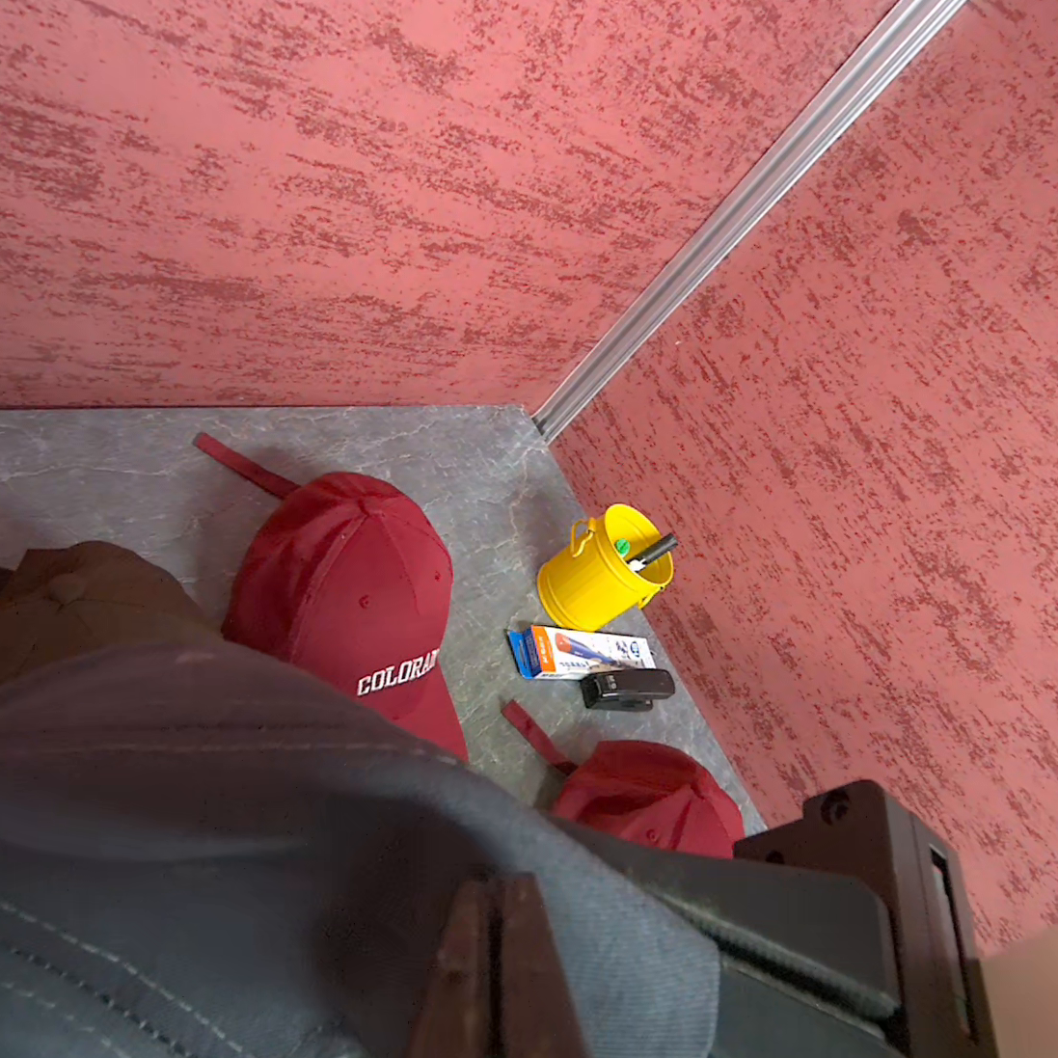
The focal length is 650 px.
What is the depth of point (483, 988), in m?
0.073
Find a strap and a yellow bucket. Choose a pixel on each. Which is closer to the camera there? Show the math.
Strap: at (207, 443), depth: about 56.1 cm
Yellow bucket: at (593, 587), depth: about 67.4 cm
Depths: 56.1 < 67.4
Closer to the camera: strap
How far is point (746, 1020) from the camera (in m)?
0.099
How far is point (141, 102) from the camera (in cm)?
35.8
